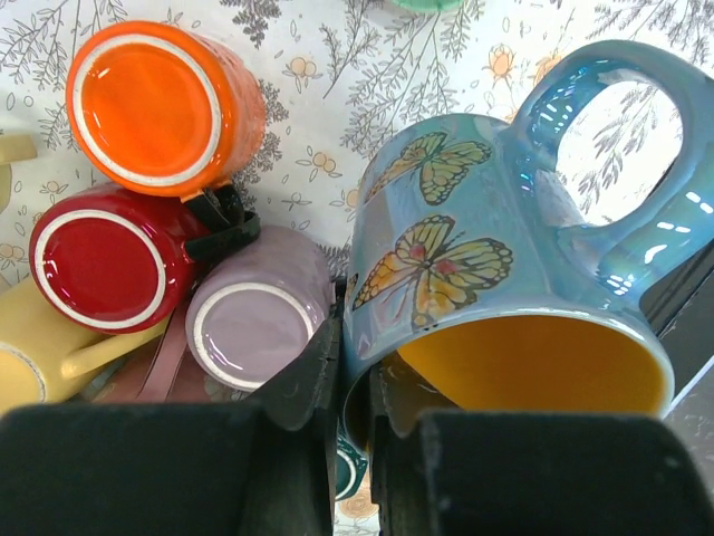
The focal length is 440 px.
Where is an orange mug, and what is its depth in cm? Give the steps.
Location: (167, 106)
Edges: (140, 191), (191, 34)
Size in the image = sqrt((191 - 140)**2 + (191 - 34)**2) = 165 px
True size ~ 8.0 cm
Distance = focal length * true size / size in the image = 440 * 8.0 / 165 = 21.3 cm
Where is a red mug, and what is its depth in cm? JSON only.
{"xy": [117, 254], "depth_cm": 23.3}
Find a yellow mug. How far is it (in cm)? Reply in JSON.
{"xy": [52, 356], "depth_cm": 24.2}
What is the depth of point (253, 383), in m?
0.266
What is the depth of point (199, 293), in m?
0.246
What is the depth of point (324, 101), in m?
0.291
